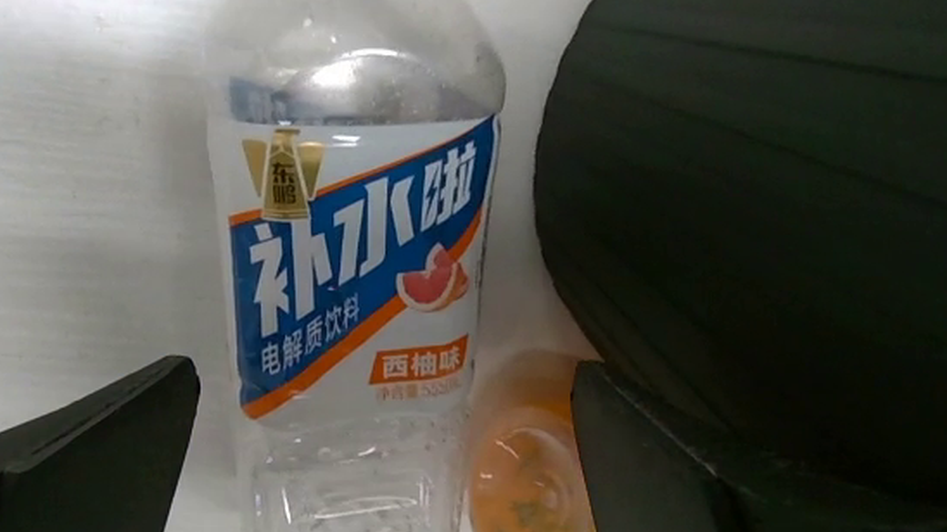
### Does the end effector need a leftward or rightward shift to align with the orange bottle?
right

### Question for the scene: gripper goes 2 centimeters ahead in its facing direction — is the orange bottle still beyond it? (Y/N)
N

